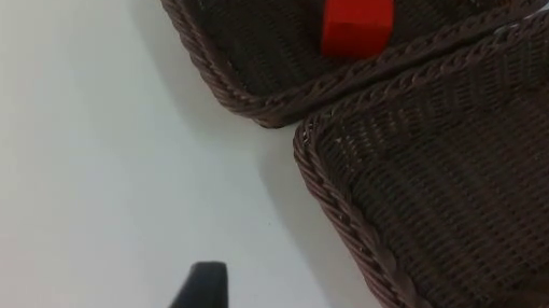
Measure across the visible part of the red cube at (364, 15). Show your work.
Physical size ≈ 5.3 cm
Edge pixels: (323, 13), (393, 18)
Apparent size = √((393 - 323)² + (18 - 13)²) = 70 px
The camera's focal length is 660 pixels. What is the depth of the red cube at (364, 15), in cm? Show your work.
Distance from the camera = focal length · physical size / apparent size = 660 · 5.3 / 70 = 50.0 cm
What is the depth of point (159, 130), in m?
0.538
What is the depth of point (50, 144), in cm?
53.4
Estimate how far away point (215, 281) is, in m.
0.128
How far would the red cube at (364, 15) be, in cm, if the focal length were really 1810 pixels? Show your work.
Distance from the camera = focal length · physical size / apparent size = 1810 · 5.3 / 70 = 137.0 cm
